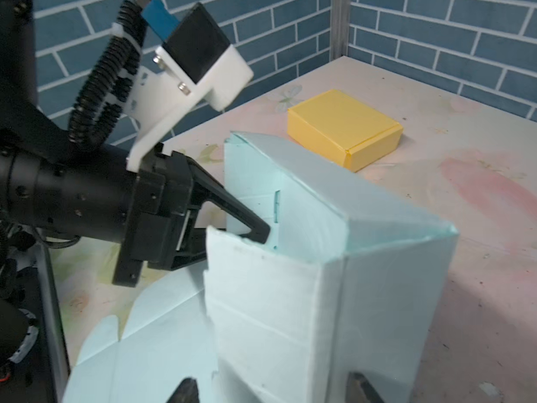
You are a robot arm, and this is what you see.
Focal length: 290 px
The remaining forward travel before the fingers are even with the yellow box near 340,128 is 393mm.
Centering the claw on the yellow box near 340,128 means moving it 115mm to the right and 7mm up.
